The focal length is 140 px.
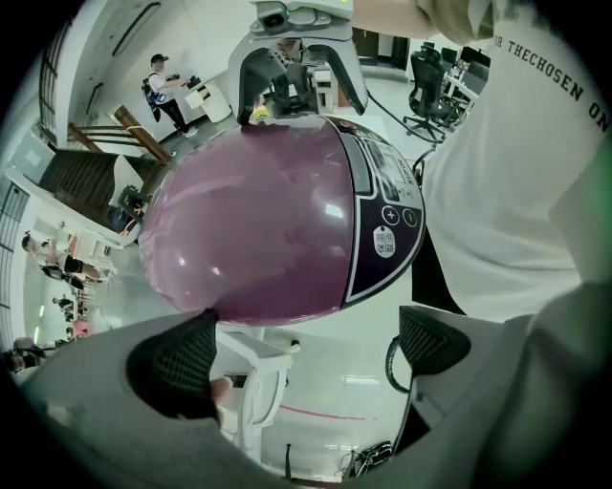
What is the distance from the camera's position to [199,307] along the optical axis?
0.095 metres

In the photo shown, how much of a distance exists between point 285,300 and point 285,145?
4.76 inches

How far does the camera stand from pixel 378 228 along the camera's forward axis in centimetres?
9.1

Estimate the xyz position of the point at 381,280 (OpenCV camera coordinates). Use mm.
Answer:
(47, 26, 85)

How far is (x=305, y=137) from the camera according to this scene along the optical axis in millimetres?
117

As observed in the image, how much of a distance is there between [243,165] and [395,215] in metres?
0.123

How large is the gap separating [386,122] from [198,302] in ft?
8.219

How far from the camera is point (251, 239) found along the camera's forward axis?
8.9 centimetres

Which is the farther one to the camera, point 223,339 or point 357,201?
point 223,339

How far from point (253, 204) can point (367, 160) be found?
4.00 inches

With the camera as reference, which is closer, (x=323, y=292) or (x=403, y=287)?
(x=323, y=292)

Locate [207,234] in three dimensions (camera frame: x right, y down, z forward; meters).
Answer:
(-0.071, -0.004, 0.090)

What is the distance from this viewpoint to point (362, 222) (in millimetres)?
91

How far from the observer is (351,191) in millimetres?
98

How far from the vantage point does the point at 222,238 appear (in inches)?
3.53

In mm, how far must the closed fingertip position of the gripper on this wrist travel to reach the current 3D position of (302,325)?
200

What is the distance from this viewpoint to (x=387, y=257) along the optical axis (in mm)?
88

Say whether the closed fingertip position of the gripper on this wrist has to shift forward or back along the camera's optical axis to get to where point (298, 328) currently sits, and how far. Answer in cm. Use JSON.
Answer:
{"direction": "forward", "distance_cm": 15.7}

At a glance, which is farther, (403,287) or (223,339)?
(223,339)

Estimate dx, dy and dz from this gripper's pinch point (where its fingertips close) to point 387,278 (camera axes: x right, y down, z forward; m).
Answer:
(0.044, -0.028, -0.024)

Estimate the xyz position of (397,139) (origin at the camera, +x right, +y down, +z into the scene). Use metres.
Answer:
(1.109, -1.249, 1.402)

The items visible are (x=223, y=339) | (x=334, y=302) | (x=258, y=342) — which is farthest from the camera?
(x=258, y=342)

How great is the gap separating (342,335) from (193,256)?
28.6 centimetres

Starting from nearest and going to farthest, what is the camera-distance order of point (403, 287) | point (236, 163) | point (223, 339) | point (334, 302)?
1. point (334, 302)
2. point (236, 163)
3. point (403, 287)
4. point (223, 339)

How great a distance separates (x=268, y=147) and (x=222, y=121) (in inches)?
113.91

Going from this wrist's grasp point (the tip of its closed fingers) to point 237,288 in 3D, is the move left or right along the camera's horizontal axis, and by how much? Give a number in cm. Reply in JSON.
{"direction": "left", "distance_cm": 5.3}

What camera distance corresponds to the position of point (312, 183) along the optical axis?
9.8 cm
